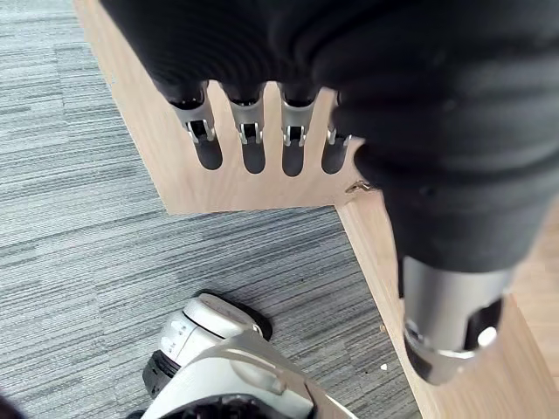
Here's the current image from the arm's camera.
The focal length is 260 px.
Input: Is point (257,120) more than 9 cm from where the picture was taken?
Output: Yes.
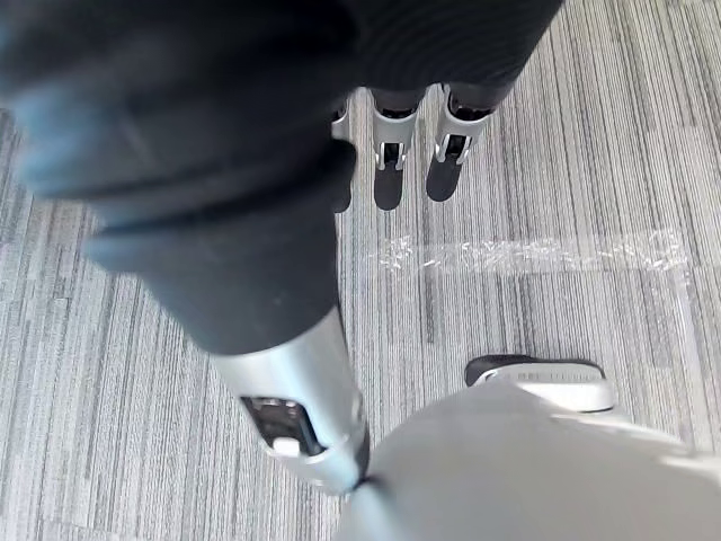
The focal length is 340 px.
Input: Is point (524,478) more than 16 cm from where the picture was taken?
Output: No.
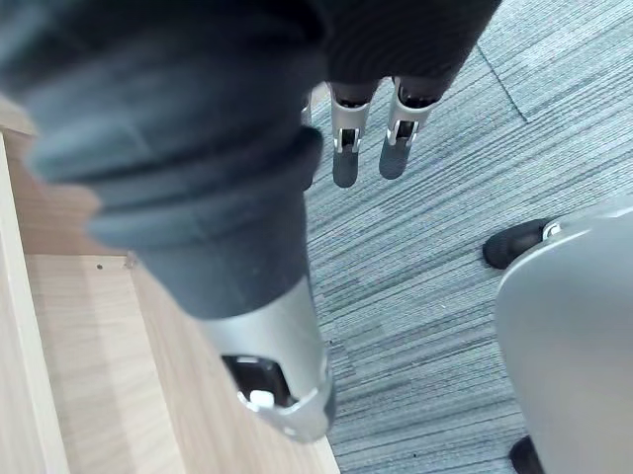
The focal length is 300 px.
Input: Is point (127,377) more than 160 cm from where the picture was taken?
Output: No.
